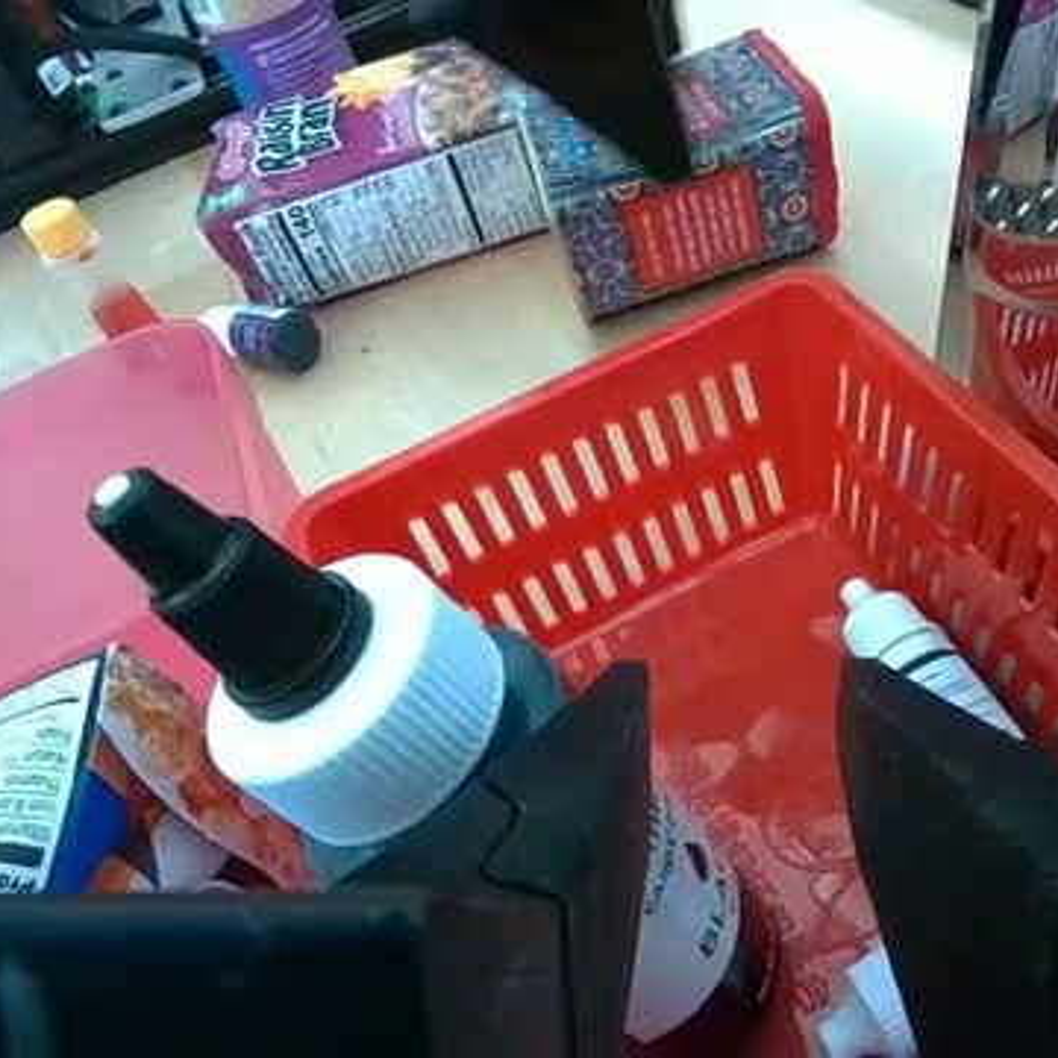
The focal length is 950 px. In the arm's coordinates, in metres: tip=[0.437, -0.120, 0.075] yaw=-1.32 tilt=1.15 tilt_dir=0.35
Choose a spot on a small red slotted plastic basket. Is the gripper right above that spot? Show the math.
Small red slotted plastic basket: pixel (883, 504)
Where the gripper would land: (804, 929)
Gap right in the picture: about 0.026 m
Gap up in the picture: about 0.067 m
Picture right, in the arm's axes = (cos(yaw), sin(yaw)) = (cos(-1.32), sin(-1.32)) = (0.248, -0.969)
Picture up, in the arm's axes = (-sin(yaw), cos(yaw)) = (0.969, 0.248)
Move = gap right * picture right + gap up * picture up = 0.026 * (0.248, -0.969) + 0.067 * (0.969, 0.248) = (0.071, -0.009) m
Goal = tip + move = (0.437, -0.120) + (0.071, -0.009) = (0.508, -0.129) m
Length of the move = sqrt(0.071^2 + (-0.009)^2) = 0.072 m
Lined up (within 0.02 m)? 0.072 >= 0.02, so no
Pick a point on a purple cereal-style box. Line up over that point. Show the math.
Purple cereal-style box: pixel (365, 177)
Where the gripper would land: (804, 929)
Gap right in the picture: about -0.101 m
Gap up in the picture: about 0.215 m
Picture right, in the arm's axes = (cos(yaw), sin(yaw)) = (cos(-1.32), sin(-1.32)) = (0.248, -0.969)
Picture up, in the arm's axes = (-sin(yaw), cos(yaw)) = (0.969, 0.248)
Move = gap right * picture right + gap up * picture up = -0.101 * (0.248, -0.969) + 0.215 * (0.969, 0.248) = (0.183, 0.151) m
Goal = tip + move = (0.437, -0.120) + (0.183, 0.151) = (0.620, 0.031) m
Length of the move = sqrt(0.183^2 + 0.151^2) = 0.237 m
Lined up to begin with (within 0.02 m)? 0.237 >= 0.02, so no
